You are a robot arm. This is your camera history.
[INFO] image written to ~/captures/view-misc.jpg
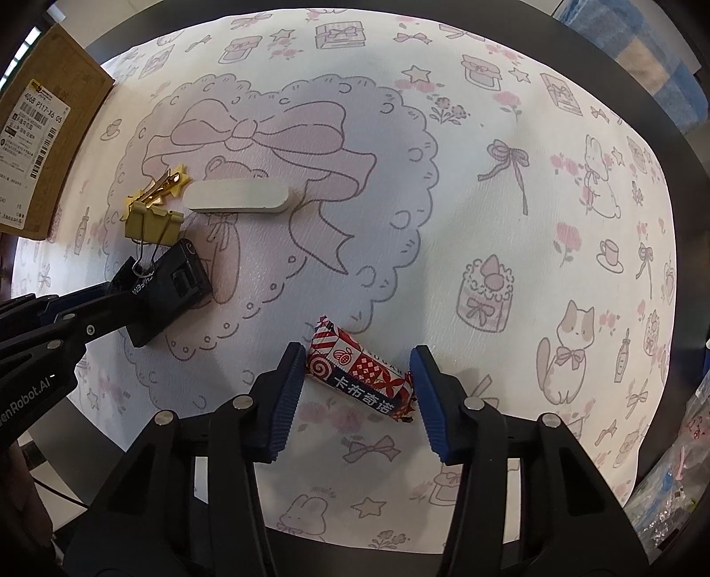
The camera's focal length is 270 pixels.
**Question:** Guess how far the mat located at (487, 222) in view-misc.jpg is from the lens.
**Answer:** approximately 5.5 inches

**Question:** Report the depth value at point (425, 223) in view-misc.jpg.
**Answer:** approximately 5.6 inches

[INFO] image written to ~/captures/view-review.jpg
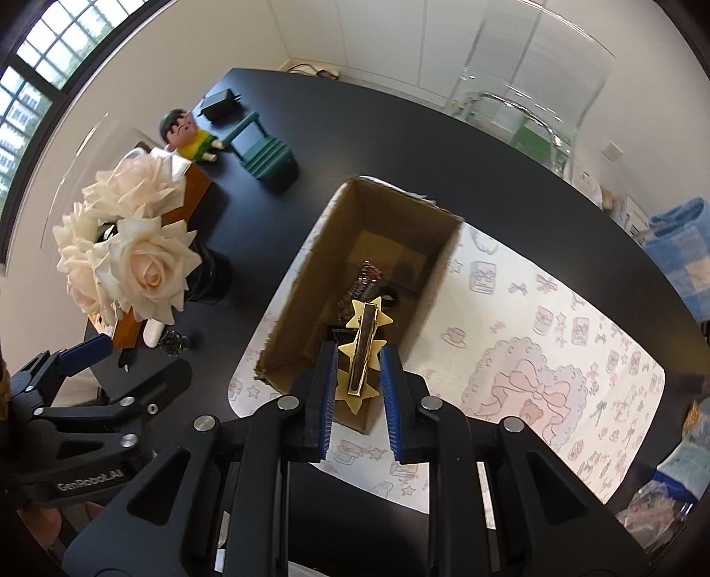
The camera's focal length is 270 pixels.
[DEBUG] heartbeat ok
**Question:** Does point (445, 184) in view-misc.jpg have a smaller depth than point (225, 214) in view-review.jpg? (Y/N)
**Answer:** Y

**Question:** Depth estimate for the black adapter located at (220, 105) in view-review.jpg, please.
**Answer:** approximately 15.6 inches

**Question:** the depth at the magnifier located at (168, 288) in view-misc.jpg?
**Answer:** approximately 5.3 inches

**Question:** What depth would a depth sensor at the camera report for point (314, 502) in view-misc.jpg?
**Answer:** approximately 5.3 inches

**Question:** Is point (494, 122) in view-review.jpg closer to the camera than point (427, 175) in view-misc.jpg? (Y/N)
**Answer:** N

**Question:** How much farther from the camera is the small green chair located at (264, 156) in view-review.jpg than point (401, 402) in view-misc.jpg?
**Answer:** 8.8 inches

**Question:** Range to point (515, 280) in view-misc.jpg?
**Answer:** approximately 5.4 inches

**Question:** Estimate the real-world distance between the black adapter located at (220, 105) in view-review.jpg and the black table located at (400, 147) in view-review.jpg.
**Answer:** approximately 14.3 inches

